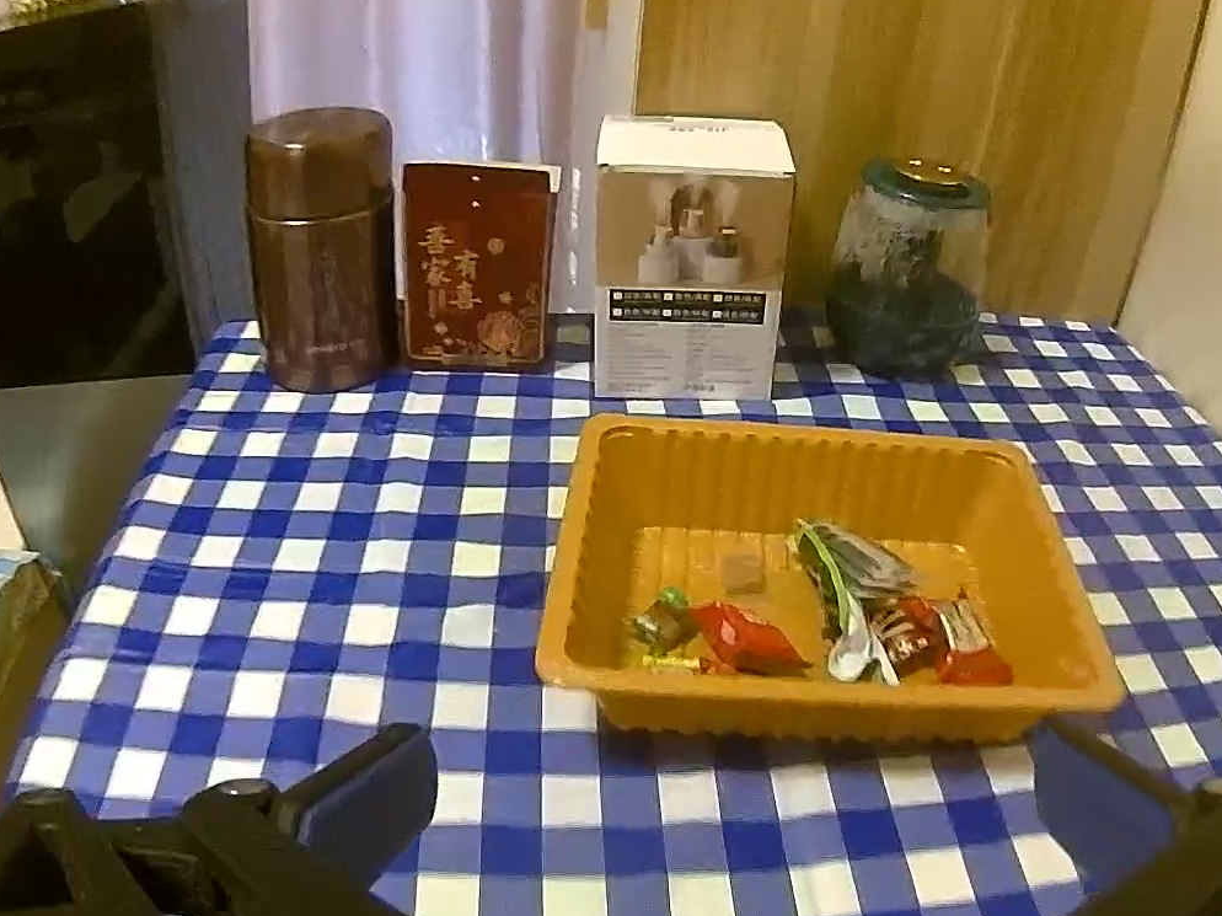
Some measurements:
### Which has the narrower real-world width, the brown canister or the orange tray at (663, 499)?
brown canister

### Horizontal direction for moving the orange tray at (663, 499) to the brown canister? (left/right)
left

### Relative to the photo, should the brown canister be pushed down or up so it arrives at the orange tray at (663, 499)?
down

